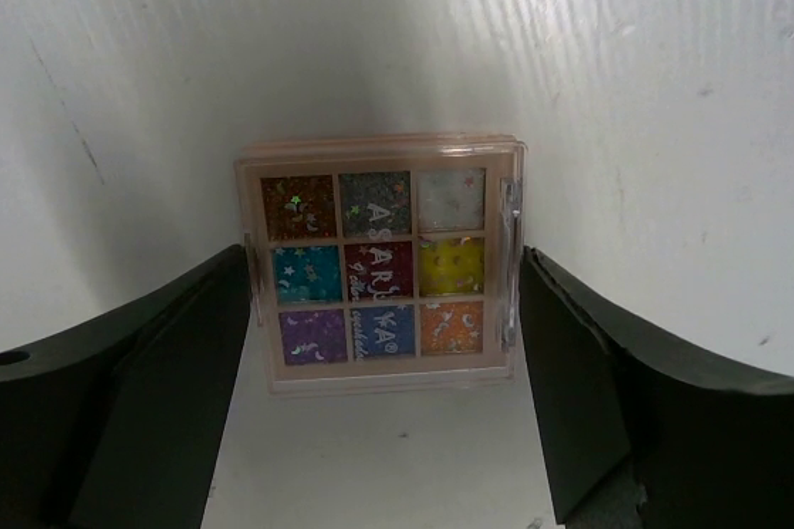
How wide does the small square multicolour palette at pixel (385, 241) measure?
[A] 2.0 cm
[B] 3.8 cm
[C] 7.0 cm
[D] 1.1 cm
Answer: C
